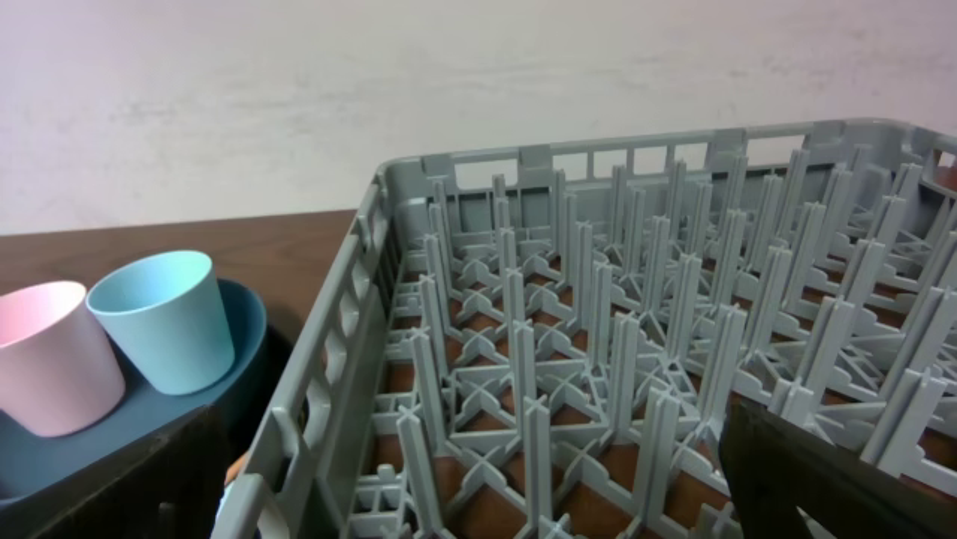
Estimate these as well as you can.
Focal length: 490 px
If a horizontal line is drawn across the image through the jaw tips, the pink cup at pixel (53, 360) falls above it.
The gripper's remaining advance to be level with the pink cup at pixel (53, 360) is 0.166 m.
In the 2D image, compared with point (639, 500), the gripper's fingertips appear higher.
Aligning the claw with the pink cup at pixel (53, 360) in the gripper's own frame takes 0.254 m left and 0.099 m down.
